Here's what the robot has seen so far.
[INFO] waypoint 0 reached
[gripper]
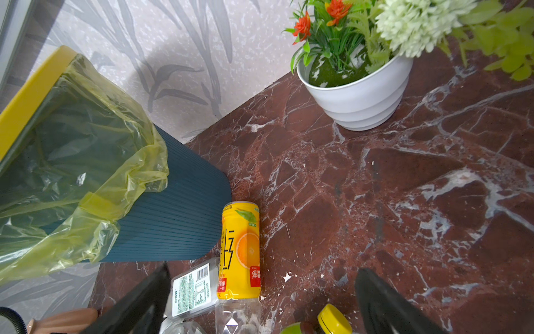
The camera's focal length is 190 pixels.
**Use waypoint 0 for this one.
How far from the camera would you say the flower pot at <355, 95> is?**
The flower pot at <355, 95> sits about 8.2 inches away.

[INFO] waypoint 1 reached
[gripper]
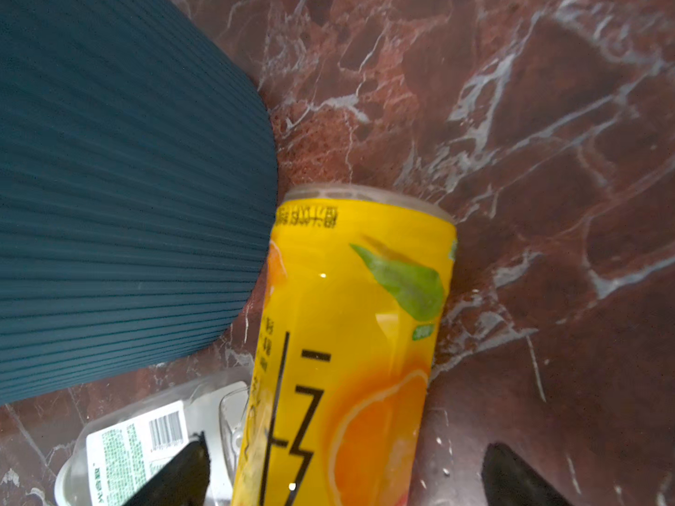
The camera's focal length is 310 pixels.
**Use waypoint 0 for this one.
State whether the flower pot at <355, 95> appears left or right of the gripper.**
Right, I think.

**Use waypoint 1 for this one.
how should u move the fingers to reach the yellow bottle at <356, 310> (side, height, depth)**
It's 0.2 inches to the right, 1.6 inches up and 0.5 inches forward.

